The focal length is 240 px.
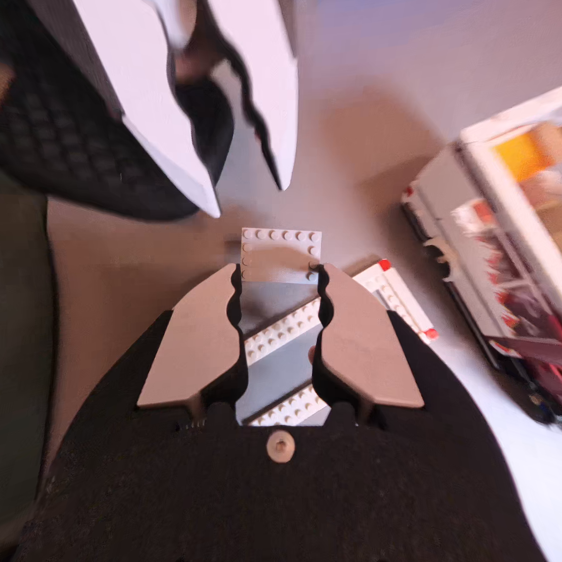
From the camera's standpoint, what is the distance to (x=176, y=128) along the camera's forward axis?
105 mm

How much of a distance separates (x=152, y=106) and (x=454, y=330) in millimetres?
219

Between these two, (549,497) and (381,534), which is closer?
(381,534)

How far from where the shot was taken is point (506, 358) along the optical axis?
6.02 inches

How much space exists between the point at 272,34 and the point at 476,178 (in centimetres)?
11.6

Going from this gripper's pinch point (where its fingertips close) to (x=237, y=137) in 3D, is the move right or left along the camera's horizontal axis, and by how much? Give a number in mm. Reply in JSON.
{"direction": "left", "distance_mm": 35}

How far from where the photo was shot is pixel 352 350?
2.99 inches

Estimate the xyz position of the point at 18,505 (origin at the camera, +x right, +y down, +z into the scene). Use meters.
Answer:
(-0.162, 0.139, 0.146)

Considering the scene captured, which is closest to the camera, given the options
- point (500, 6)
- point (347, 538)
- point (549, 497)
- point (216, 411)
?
point (347, 538)

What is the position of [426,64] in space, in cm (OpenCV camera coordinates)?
(12.0, -17.8, 19.4)

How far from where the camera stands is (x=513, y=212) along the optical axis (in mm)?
108

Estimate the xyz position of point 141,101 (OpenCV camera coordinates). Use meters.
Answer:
(-0.058, -0.075, 0.098)

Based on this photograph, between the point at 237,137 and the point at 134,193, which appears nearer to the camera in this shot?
the point at 134,193

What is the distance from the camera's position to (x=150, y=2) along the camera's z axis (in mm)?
89

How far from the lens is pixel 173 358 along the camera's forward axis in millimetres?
73

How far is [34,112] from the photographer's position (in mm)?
179

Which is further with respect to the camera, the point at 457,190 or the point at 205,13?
the point at 457,190

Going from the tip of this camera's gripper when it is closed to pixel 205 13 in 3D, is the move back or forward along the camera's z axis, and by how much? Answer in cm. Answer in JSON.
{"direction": "back", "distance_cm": 4.8}

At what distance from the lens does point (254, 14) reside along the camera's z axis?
0.10 meters

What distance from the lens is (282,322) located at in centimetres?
17.0

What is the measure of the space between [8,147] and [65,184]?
2.11 inches

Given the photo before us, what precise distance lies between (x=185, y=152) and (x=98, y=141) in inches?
4.67

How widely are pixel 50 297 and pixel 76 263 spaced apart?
0.03m

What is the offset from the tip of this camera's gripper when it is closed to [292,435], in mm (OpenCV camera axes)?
(3, 42, -93)

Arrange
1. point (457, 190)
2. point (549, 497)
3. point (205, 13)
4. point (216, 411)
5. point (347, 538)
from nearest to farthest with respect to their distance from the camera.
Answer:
point (347, 538)
point (216, 411)
point (205, 13)
point (457, 190)
point (549, 497)

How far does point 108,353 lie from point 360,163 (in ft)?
0.78

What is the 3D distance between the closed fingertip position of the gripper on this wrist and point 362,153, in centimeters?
12.1
